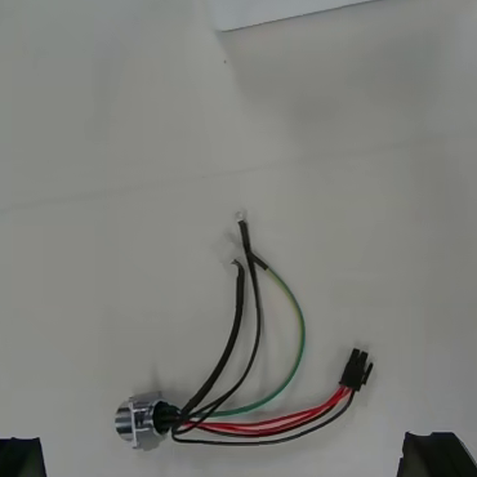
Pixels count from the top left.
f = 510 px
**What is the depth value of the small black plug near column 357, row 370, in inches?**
12.9 in

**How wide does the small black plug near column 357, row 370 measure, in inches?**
0.6 in

